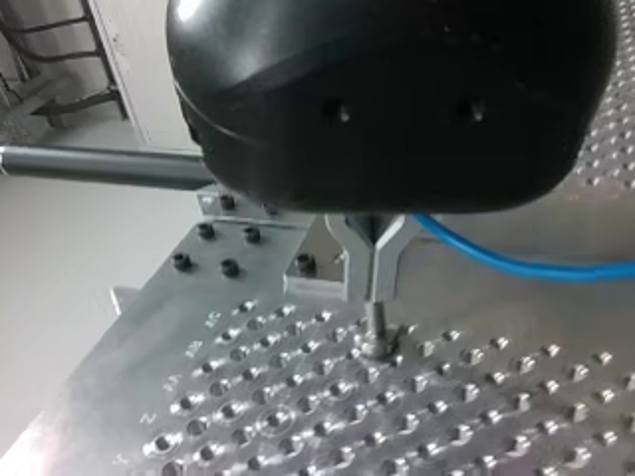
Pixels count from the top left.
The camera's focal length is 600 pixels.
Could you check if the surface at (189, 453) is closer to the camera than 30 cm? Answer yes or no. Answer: Yes
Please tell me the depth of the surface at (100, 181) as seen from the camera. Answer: 51.9 cm or so.
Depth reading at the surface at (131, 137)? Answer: Roughly 204.2 cm from the viewpoint.
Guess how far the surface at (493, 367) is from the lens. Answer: It's 24.9 cm away.
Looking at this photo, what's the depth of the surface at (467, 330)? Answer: Close to 26.8 cm.
